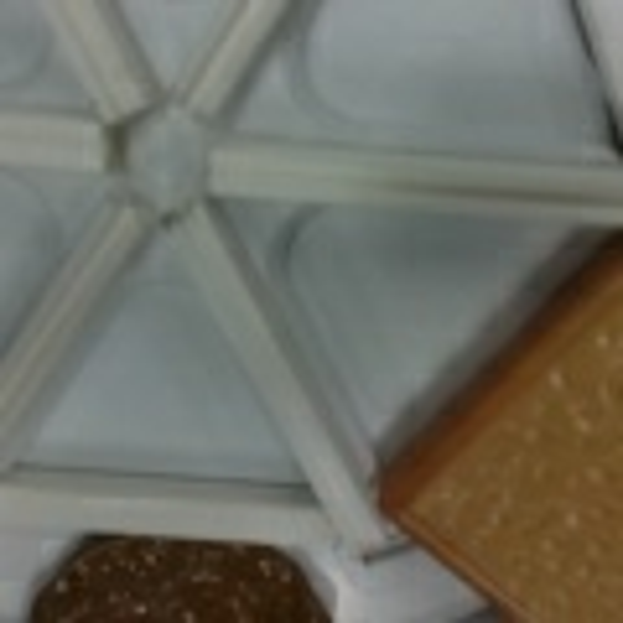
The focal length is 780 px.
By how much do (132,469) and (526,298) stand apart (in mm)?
95

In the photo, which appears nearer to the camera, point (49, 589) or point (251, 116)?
point (251, 116)

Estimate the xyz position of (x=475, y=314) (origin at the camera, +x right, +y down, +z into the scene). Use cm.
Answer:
(2.9, -0.5, 16.2)

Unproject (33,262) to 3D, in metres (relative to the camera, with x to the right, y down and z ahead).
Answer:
(-0.058, -0.014, 0.152)

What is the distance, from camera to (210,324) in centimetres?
16.4

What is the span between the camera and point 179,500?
0.577 ft

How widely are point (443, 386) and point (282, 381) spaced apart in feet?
0.127

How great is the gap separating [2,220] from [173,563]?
8.6 cm

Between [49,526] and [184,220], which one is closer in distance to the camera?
[184,220]

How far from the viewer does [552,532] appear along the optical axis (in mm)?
164

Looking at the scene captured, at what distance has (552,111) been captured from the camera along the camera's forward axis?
144 millimetres

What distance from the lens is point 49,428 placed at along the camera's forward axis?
0.174m

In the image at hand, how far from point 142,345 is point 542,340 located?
82 mm

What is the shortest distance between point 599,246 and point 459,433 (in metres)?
0.046

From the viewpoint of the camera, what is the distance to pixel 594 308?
0.148 metres

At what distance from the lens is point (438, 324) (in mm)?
164

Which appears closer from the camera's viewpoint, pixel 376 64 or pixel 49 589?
pixel 376 64

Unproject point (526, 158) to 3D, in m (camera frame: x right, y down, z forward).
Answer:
(0.034, -0.032, 0.141)

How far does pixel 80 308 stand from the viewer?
14.5 cm

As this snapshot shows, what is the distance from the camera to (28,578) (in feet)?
0.622

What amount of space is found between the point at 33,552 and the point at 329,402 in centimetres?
8.3
